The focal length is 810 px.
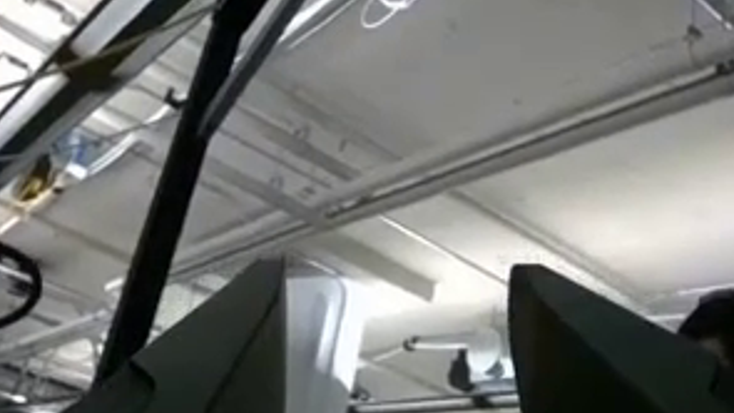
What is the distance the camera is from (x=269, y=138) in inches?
146.04

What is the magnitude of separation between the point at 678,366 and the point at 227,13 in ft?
3.28

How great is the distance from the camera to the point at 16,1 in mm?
2992

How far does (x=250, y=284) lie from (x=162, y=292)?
84.5 cm

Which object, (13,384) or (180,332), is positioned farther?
(13,384)

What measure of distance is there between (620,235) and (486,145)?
3.243ft

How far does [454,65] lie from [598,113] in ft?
1.89

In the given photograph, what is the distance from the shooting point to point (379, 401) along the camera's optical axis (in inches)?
225.27

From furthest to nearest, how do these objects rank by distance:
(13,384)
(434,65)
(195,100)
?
(13,384), (434,65), (195,100)

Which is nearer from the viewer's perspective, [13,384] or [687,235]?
[687,235]

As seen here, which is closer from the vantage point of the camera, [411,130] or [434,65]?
[434,65]

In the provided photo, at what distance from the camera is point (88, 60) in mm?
2143

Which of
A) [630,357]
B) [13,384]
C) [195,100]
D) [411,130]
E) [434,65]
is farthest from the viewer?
[13,384]

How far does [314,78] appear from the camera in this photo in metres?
3.32

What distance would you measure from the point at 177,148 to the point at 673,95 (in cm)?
209.0

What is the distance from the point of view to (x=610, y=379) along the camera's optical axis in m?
0.08

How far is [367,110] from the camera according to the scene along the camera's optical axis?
135.63 inches

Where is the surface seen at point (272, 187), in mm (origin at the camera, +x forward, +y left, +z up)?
(3947, 470, 95)

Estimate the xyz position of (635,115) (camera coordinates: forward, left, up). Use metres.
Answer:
(2.776, -0.910, 0.312)

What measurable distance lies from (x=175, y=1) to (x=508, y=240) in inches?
99.97

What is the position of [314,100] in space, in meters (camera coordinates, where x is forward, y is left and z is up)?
(3.450, 0.230, 0.457)

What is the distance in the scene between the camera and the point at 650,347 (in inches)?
3.23

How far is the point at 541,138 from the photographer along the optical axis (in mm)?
3060
